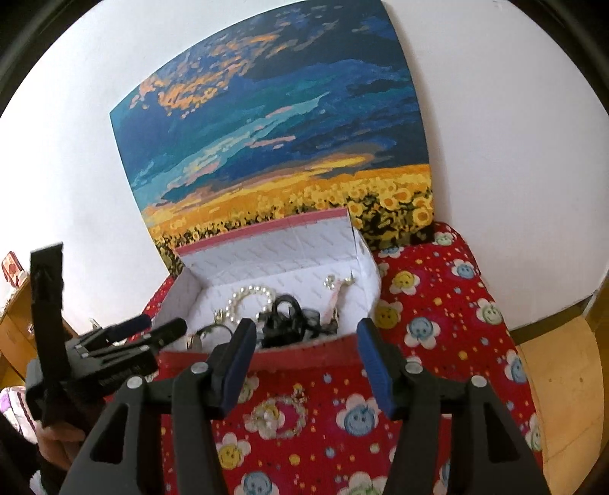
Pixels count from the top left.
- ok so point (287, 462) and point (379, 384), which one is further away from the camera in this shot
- Point (287, 462)
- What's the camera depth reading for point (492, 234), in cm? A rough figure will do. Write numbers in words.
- Thirty-four centimetres
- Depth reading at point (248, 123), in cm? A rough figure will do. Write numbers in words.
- Twenty-six centimetres
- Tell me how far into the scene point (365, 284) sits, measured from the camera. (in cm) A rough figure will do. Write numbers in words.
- Twenty-eight centimetres
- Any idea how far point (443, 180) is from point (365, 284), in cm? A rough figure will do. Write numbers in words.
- Twenty-two centimetres
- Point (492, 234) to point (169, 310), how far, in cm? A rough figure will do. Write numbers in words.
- Fifty-seven centimetres
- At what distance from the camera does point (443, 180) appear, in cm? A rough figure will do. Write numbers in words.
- Thirty-one centimetres
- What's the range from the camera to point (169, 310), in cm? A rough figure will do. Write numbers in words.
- Thirty centimetres
